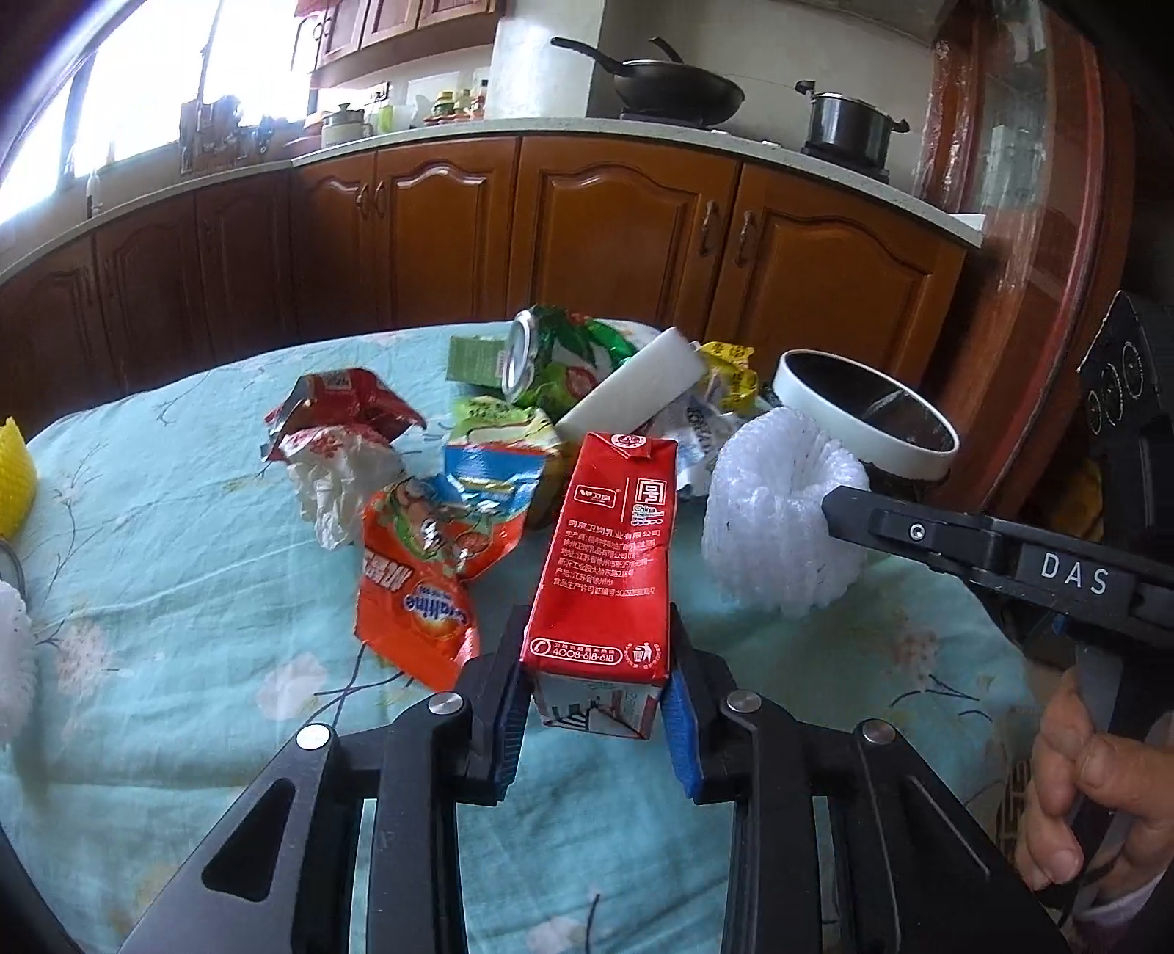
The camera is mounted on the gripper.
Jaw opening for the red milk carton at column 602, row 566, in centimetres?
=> Roughly 3.2 centimetres.
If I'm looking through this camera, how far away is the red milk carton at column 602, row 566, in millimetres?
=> Around 119 millimetres.
